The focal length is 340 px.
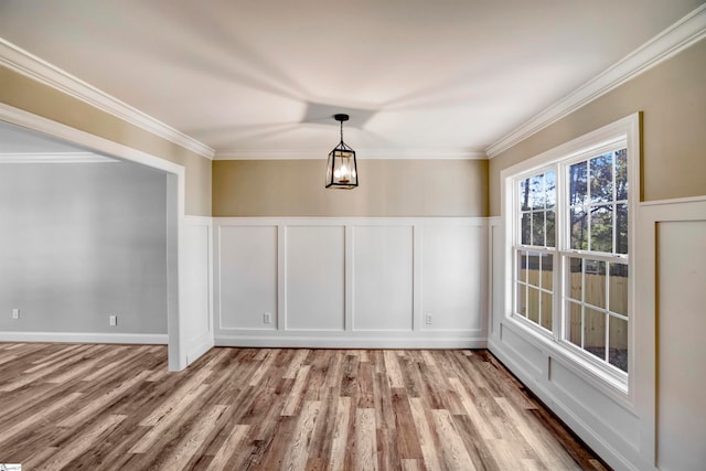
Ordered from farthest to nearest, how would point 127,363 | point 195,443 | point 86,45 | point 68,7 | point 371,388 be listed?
point 127,363 > point 371,388 > point 195,443 > point 86,45 > point 68,7

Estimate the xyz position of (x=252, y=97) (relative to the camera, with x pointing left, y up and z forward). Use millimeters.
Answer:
(777, 1061, 2602)

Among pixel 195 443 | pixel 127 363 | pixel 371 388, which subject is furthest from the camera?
pixel 127 363

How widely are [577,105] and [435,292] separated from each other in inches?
103

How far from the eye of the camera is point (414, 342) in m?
4.36

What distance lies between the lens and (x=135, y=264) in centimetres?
443

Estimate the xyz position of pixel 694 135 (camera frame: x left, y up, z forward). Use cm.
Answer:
(-167, 49, 165)

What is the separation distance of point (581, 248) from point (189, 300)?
12.9 feet

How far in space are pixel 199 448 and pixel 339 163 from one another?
2.57 m

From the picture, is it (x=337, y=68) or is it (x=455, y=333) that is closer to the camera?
(x=337, y=68)

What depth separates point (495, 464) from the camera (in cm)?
219

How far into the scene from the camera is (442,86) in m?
2.41

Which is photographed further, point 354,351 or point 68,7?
point 354,351

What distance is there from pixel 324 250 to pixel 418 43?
2922 mm

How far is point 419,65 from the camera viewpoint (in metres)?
2.10

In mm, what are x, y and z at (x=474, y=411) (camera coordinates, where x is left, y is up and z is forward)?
(-1022, -1479, 2834)

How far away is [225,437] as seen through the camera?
2.49m

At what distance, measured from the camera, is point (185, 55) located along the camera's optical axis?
1.98 meters

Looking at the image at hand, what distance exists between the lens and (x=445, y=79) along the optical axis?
90.7 inches

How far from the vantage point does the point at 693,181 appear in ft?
5.43

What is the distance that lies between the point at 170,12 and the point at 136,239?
363cm

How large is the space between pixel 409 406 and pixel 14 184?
5631mm

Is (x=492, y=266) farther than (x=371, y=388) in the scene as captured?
Yes
